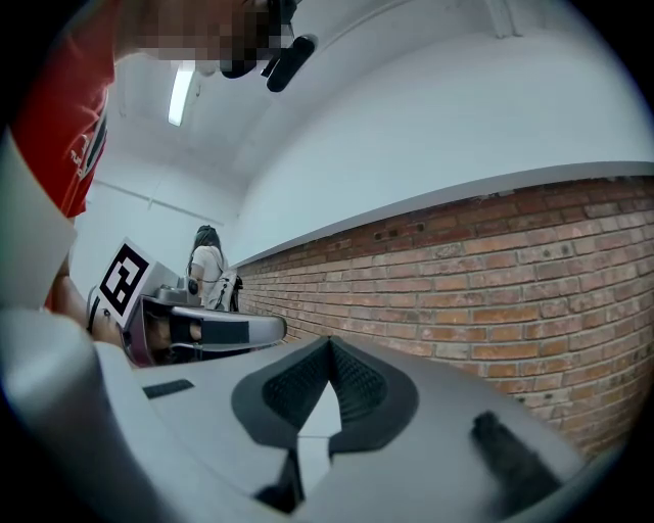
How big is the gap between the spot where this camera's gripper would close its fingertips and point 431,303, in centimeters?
54.9

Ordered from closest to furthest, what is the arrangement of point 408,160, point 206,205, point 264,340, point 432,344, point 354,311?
point 264,340 < point 432,344 < point 408,160 < point 354,311 < point 206,205

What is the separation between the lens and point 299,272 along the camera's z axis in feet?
3.56

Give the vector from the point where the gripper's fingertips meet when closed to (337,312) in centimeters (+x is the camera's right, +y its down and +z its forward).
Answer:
(5.1, 21.2, 66.6)

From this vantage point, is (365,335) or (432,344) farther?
(365,335)

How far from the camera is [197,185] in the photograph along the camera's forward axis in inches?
79.48

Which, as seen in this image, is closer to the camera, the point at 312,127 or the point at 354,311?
the point at 354,311

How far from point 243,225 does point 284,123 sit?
1551 millimetres

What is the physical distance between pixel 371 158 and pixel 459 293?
27.75 inches

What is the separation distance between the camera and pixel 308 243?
3.587 ft

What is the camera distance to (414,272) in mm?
565

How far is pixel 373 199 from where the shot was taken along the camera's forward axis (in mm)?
610

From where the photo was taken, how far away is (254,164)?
2.31 meters

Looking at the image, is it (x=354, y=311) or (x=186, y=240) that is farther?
(x=186, y=240)

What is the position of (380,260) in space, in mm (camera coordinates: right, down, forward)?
(233, 1, 679)

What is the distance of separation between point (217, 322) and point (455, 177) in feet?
2.21

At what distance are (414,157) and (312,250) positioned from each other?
0.79 metres

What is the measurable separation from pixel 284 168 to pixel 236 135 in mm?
1299

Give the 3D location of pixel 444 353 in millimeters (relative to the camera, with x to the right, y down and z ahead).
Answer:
(396, 322, 412)

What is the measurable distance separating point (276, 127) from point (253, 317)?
8.351ft

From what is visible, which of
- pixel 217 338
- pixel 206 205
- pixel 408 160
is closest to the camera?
pixel 217 338

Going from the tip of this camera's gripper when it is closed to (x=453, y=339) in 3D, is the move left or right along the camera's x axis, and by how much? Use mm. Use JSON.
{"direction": "right", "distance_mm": 428}

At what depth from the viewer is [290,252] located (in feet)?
4.04

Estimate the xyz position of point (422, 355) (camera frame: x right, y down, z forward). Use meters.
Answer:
(0.338, 0.345, 0.457)

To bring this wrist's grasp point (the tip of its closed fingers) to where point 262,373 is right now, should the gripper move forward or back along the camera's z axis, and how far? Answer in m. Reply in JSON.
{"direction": "back", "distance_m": 0.051}

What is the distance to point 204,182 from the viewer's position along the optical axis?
6.935ft

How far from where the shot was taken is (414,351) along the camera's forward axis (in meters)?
0.48
